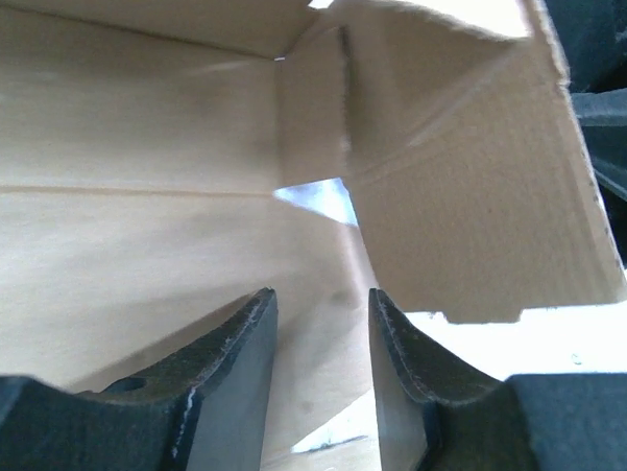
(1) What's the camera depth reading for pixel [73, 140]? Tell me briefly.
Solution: Somewhere near 13.4 centimetres.
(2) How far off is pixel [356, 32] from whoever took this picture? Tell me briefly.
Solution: 13.4 centimetres from the camera.
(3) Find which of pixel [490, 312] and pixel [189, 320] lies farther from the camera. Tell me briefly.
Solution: Pixel [189, 320] is the more distant one.
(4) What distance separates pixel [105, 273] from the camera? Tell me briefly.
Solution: 13.4 centimetres, roughly.
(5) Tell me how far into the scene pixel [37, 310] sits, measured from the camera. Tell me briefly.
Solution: 12.5 centimetres.
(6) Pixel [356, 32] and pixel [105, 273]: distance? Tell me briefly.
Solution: 10.2 centimetres
